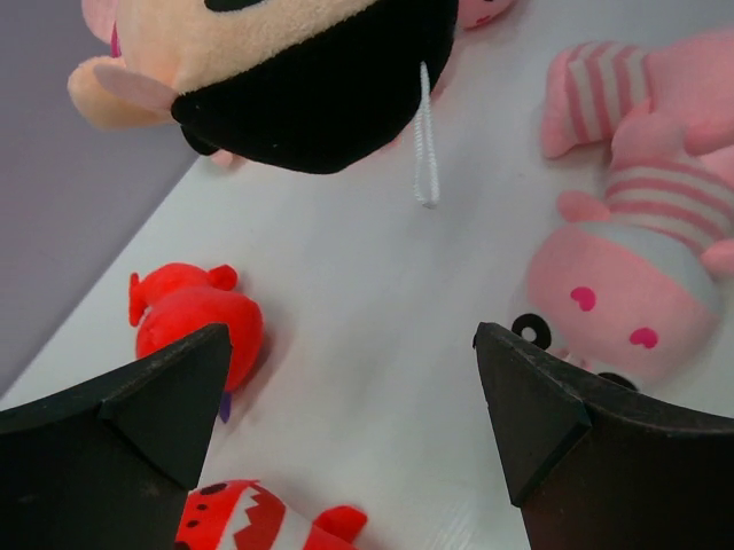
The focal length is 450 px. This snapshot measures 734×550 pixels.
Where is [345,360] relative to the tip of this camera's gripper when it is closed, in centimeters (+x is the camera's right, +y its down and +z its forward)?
(-1.6, 5.6, 26.0)

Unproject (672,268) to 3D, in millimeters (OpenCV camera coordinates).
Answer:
(184, -8, 271)

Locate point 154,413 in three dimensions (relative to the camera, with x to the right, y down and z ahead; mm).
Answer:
(-48, 29, 98)

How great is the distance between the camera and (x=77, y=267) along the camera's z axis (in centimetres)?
59.6

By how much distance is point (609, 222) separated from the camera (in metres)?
0.302

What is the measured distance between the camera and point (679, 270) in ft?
0.890

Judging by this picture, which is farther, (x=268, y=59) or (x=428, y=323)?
(x=428, y=323)

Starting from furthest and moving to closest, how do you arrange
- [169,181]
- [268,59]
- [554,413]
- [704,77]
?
[169,181] → [704,77] → [268,59] → [554,413]

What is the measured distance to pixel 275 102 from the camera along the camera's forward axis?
0.133m

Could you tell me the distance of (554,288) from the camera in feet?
0.961

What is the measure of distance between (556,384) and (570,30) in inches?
21.01

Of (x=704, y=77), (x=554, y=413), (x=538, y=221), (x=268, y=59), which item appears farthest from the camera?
(x=538, y=221)

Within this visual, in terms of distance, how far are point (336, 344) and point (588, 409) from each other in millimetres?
352

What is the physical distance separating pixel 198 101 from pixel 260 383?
34.3 cm

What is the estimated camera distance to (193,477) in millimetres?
119

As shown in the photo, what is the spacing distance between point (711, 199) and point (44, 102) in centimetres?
65.2

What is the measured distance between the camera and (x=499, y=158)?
44.7 cm

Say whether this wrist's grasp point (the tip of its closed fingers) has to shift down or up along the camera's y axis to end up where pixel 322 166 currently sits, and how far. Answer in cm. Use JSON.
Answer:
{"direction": "up", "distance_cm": 5.6}

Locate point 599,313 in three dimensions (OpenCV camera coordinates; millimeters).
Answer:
(140, 19, 273)

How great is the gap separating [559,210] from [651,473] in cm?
30.4

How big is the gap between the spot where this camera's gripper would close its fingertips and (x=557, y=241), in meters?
0.214

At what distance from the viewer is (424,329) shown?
0.393m

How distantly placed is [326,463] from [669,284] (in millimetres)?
282

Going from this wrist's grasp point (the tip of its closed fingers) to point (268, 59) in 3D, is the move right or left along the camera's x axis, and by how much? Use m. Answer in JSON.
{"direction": "left", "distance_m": 0.022}

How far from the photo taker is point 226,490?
0.320 metres

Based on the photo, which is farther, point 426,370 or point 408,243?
point 408,243

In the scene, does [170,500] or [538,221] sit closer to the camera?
[170,500]
